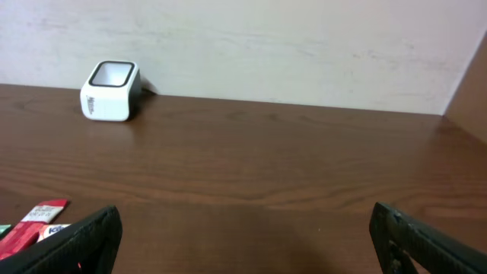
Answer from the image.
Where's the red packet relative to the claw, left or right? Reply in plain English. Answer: To grasp the red packet, the jaws have to slide left.
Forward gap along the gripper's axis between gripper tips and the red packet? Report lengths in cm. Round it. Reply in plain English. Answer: The along-axis distance from the fingertips to the red packet works out to 11 cm.
